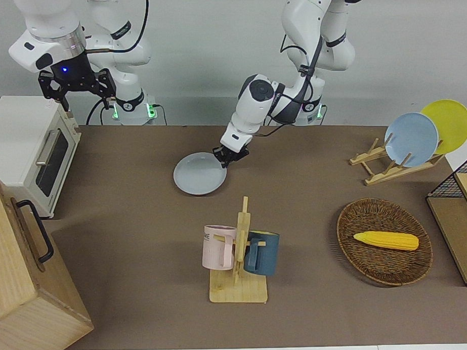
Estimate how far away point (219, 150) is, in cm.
100.4
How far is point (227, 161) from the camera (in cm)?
107.1
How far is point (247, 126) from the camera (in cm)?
87.7
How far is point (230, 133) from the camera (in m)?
0.90
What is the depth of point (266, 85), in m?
0.82
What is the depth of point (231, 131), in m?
0.90
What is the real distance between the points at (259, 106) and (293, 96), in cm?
13.4
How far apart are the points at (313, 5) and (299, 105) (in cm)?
25.3
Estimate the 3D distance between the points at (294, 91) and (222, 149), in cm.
28.1
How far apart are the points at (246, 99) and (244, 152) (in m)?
0.26
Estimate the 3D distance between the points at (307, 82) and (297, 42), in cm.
11.1
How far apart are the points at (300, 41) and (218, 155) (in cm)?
40.7
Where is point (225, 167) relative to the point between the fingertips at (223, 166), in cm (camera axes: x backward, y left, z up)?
1.1, -0.7, -0.4
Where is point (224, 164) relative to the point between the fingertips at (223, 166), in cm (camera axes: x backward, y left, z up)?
2.8, -0.3, 0.6
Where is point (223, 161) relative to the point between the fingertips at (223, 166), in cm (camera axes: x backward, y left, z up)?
3.8, 0.0, 1.4
